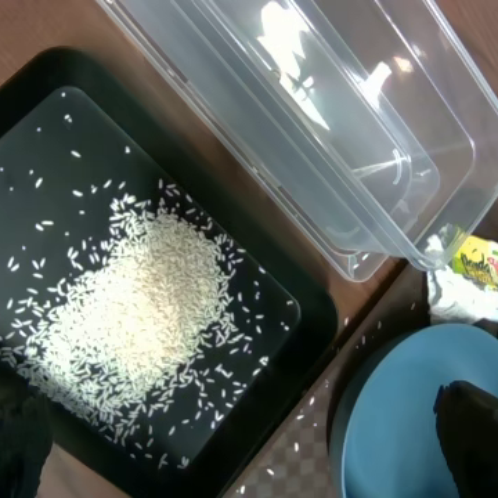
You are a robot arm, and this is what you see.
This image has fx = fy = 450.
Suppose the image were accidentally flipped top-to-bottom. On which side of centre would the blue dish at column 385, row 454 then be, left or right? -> right
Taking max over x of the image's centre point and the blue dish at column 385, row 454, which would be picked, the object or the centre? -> the object
